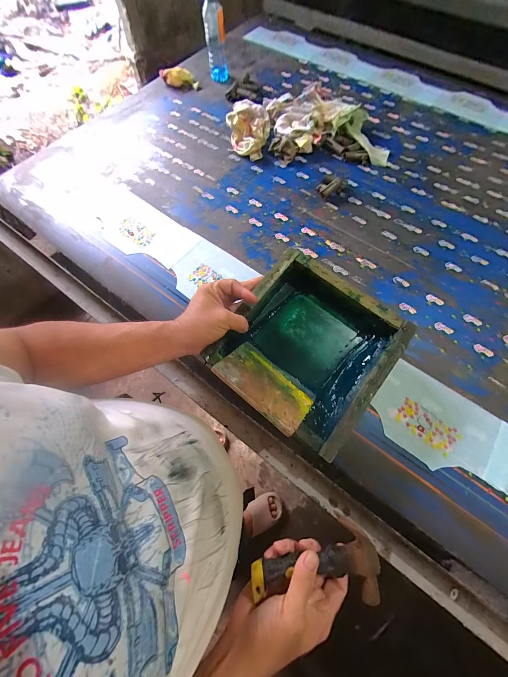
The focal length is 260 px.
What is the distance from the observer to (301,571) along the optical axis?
0.304 metres

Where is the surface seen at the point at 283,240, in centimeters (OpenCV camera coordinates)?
(6.8, -22.4, 60.3)

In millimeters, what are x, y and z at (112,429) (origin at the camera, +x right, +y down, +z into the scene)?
(-157, 102, 292)

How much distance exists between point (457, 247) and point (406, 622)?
1.521m

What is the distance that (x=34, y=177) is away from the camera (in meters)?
0.691

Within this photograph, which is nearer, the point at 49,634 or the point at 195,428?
the point at 49,634

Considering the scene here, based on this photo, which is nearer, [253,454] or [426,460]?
[426,460]

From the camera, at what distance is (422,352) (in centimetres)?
48.9

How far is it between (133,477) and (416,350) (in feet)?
1.628

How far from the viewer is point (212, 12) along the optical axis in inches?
30.34

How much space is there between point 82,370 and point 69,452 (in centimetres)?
19.5

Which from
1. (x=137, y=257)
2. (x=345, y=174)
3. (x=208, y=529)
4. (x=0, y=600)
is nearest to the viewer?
(x=0, y=600)

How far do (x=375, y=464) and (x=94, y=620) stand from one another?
0.387 m

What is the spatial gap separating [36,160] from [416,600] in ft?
6.972

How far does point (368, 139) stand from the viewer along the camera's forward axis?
0.753 m

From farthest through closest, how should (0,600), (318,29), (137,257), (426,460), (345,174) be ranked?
(318,29) → (345,174) → (137,257) → (426,460) → (0,600)

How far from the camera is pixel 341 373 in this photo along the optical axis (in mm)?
439

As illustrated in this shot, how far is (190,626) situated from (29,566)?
181 mm

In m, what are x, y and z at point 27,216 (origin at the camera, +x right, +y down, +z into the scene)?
(-0.565, -0.305, 0.654)

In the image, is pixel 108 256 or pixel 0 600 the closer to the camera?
pixel 0 600

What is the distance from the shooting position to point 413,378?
0.470 m

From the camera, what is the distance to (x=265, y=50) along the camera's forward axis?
987mm

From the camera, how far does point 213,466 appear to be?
34.7cm
